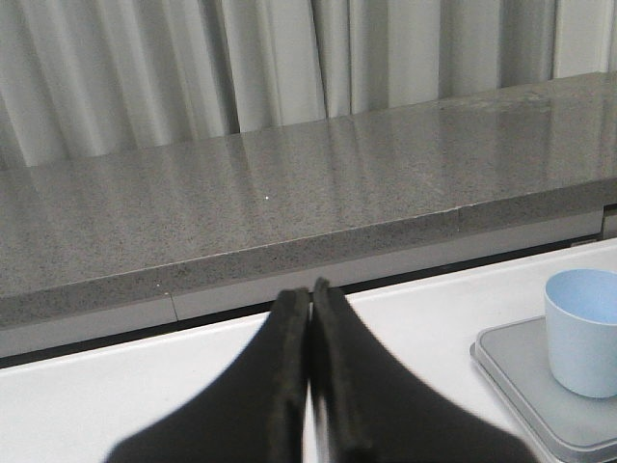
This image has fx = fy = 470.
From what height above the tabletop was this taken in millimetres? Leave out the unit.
357

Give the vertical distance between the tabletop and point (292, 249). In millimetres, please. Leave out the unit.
82

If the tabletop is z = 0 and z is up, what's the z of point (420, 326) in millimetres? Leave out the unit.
0

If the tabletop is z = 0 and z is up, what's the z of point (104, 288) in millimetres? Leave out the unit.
79

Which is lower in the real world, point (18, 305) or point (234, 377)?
point (18, 305)

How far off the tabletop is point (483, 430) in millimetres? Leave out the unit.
304

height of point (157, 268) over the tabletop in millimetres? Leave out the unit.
91

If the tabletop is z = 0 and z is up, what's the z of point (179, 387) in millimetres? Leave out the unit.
0

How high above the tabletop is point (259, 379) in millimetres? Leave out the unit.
304

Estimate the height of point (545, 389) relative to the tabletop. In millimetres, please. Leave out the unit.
39

